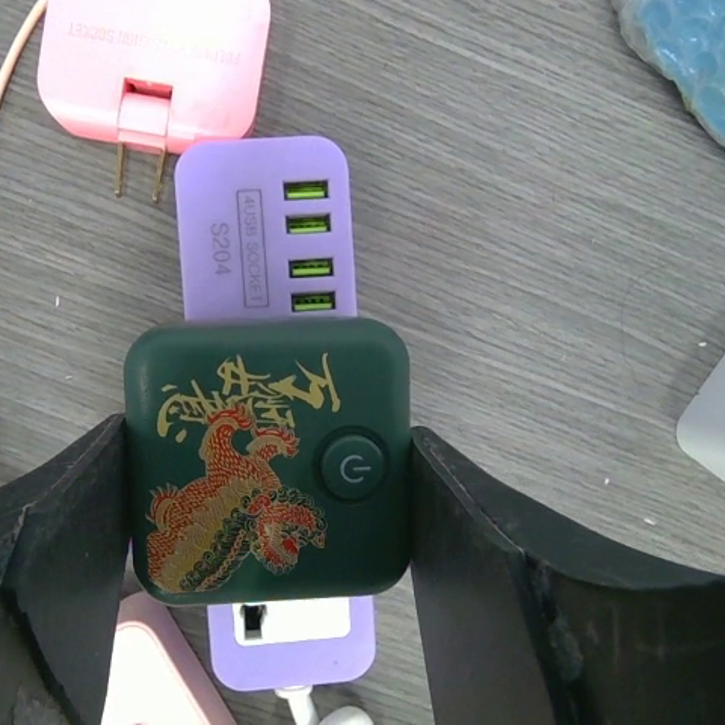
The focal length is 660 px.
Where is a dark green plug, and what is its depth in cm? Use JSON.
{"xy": [266, 453], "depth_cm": 12.9}
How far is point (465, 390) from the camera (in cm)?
20.1
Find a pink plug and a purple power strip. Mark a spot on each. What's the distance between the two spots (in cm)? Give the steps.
Pink plug: pixel (154, 61), depth ≈ 16.8 cm
Purple power strip: pixel (252, 227), depth ≈ 16.5 cm
Gap across the image ≈ 5.1 cm
Depth gap = 16.8 − 16.5 = 0.3 cm
Total distance = √(gap across the image² + depth gap²) = √(5.1² + 0.3²) = 5.1 cm
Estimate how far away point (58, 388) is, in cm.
19.0
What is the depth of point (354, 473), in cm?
12.9
